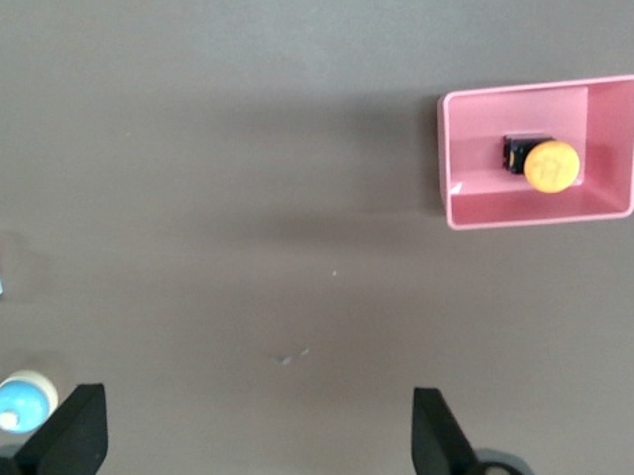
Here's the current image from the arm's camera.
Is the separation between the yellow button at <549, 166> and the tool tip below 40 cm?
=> yes
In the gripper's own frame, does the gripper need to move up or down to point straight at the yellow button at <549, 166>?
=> up
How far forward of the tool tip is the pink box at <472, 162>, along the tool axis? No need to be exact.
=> 32 cm
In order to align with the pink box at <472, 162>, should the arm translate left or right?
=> right
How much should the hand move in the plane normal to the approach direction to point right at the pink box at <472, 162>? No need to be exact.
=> right by 17 cm and up by 7 cm
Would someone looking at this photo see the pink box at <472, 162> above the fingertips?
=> yes
